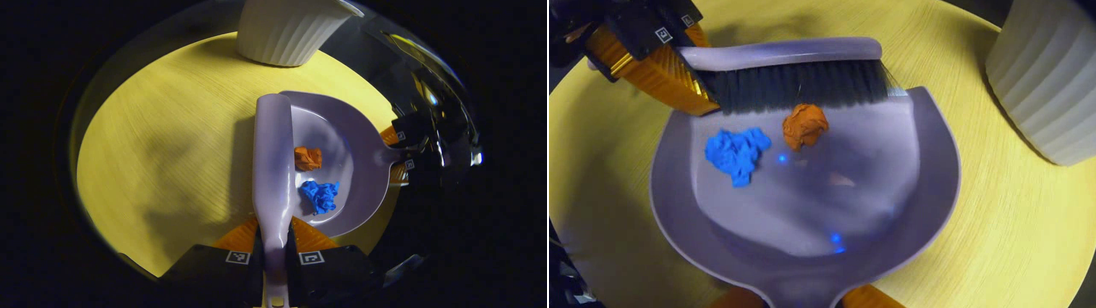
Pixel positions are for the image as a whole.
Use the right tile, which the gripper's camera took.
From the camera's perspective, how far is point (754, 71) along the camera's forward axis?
0.530 ft

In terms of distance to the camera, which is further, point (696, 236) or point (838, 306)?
point (696, 236)

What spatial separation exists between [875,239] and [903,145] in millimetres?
80

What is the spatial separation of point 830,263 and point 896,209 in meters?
0.060

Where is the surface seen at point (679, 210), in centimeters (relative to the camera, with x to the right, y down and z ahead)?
(-9.7, 4.2, 13.1)

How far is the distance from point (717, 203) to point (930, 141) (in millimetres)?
163

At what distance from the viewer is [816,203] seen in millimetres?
152

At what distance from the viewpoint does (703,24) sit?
0.979ft

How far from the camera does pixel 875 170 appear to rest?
161mm

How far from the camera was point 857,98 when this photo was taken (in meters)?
0.176

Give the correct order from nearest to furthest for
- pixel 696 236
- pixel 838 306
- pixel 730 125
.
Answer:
pixel 838 306, pixel 696 236, pixel 730 125

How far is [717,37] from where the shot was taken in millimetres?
271

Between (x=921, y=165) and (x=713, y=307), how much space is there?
0.544 ft

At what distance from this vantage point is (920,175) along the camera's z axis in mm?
156

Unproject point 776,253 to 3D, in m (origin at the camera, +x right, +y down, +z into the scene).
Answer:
(-0.029, 0.074, 0.136)

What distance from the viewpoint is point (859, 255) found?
13.1 centimetres

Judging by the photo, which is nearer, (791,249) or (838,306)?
(838,306)

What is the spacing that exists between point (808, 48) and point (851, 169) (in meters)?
0.104

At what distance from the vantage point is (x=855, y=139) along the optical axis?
170 mm

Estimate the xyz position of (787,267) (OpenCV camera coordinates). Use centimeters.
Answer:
(-2.0, 7.8, 12.4)

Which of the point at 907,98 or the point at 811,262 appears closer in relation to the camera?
the point at 811,262

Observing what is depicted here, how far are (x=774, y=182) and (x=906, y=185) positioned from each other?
94 mm

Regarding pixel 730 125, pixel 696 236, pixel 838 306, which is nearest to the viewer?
pixel 838 306
